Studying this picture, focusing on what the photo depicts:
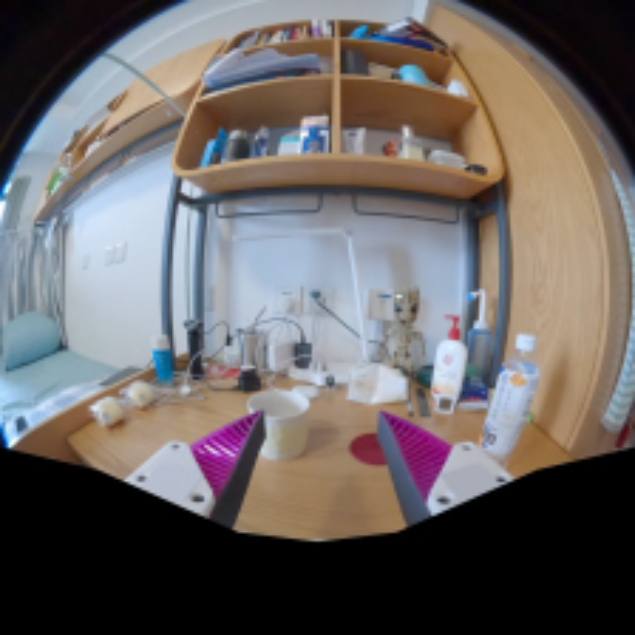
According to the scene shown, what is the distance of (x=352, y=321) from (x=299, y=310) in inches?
6.31

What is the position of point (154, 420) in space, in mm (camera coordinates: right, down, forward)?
(-310, 197, 356)

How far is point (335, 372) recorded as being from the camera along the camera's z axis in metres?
0.658

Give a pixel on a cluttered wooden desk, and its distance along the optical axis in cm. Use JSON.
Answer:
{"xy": [318, 500], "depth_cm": 23.5}

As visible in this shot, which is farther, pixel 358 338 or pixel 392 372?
pixel 358 338

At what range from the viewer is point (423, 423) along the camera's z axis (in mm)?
411

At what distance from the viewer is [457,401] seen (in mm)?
448

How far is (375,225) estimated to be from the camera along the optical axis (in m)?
0.677

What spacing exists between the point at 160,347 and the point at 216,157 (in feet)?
1.559

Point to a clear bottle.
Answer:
(511,395)

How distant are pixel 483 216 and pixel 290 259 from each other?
59.1cm

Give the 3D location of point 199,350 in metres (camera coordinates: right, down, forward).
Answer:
(-0.302, 0.086, 0.573)

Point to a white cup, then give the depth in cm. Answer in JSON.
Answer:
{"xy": [287, 426], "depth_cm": 29.8}

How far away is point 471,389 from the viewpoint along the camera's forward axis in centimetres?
45.6

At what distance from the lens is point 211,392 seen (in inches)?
20.39

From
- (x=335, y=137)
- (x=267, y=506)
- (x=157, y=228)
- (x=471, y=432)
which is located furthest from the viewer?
(x=157, y=228)

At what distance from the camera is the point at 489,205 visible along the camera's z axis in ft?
1.582

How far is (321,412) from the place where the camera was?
46.6 centimetres

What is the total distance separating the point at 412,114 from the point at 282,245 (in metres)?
0.576
